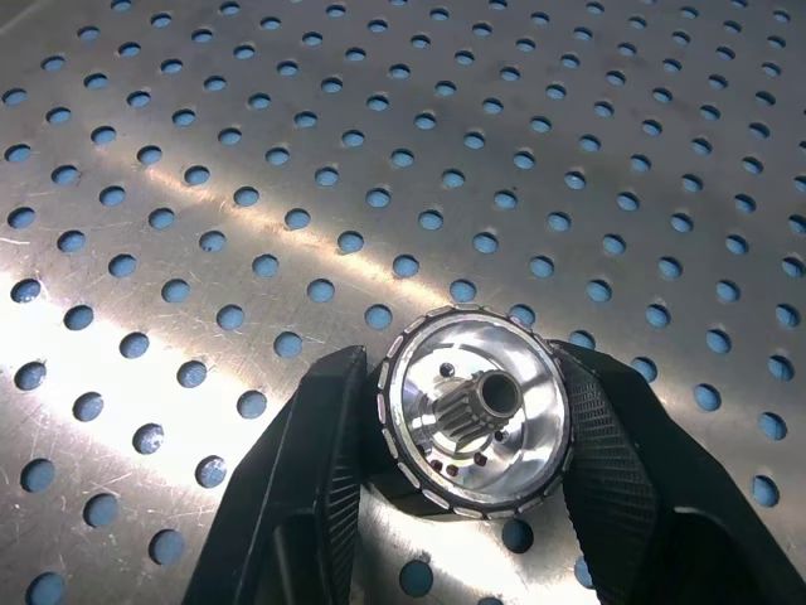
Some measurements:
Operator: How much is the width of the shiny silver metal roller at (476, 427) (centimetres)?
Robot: 3.5 centimetres
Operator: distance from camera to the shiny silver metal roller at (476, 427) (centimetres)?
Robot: 8.6 centimetres
